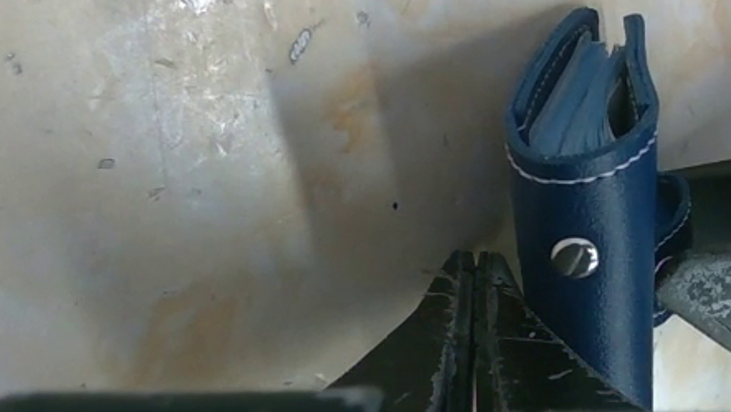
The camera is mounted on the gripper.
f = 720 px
- Can you tell me the distance from the gripper's fingers to the wallet?
- approximately 45 mm
